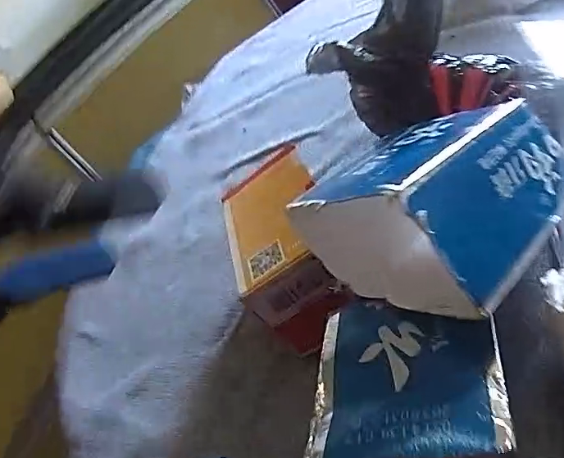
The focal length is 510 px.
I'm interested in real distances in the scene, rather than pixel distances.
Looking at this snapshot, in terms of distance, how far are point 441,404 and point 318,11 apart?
1.898ft

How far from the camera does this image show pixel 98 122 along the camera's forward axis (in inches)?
25.72

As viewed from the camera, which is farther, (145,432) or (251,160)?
(251,160)

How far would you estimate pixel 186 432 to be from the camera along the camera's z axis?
0.226 metres

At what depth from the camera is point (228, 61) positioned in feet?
2.162

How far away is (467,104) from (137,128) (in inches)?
22.61

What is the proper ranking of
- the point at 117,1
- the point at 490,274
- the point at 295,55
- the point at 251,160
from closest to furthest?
the point at 490,274 → the point at 251,160 → the point at 295,55 → the point at 117,1

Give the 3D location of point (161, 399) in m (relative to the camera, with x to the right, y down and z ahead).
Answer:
(-0.067, 0.088, 0.255)

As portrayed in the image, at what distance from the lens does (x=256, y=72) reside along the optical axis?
54.9cm

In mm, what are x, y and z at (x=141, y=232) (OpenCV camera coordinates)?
(-122, 0, 427)

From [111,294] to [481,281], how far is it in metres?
0.319

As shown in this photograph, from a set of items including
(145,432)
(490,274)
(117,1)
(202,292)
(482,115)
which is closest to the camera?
(490,274)

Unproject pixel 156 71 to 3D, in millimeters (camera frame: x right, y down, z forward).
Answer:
(-188, -235, 705)

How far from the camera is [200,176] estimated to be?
1.396 feet

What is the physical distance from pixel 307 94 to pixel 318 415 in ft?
1.067

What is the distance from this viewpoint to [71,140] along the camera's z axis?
0.629 metres

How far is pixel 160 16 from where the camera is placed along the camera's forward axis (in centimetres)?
70.2

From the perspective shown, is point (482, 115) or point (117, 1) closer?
point (482, 115)

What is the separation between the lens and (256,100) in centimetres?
47.9

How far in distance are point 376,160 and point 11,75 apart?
1.191m

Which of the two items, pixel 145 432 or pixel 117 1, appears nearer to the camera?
pixel 145 432

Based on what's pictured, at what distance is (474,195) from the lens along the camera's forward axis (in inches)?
5.36

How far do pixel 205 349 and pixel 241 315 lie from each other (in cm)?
2.7
